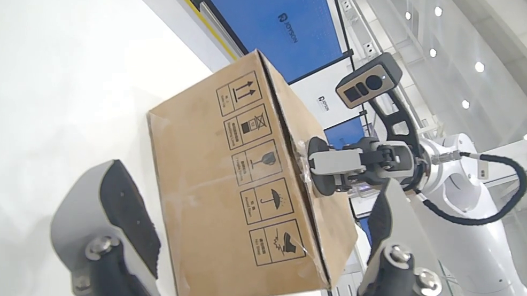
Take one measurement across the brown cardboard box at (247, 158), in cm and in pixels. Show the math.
Real size ≈ 24.1 cm
Edge pixels: (231, 64), (272, 295)
Size in the image = sqrt((272 - 231)^2 + (295 - 64)^2) = 235 px
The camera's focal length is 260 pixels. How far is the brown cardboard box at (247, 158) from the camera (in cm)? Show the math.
Distance from the camera = focal length * real size / size in the image = 260 * 24.1 / 235 = 26.7 cm
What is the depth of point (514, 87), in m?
3.914
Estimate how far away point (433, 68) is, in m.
5.393
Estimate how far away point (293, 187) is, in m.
0.238
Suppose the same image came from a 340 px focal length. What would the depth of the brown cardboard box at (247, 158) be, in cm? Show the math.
Distance from the camera = focal length * real size / size in the image = 340 * 24.1 / 235 = 34.9 cm
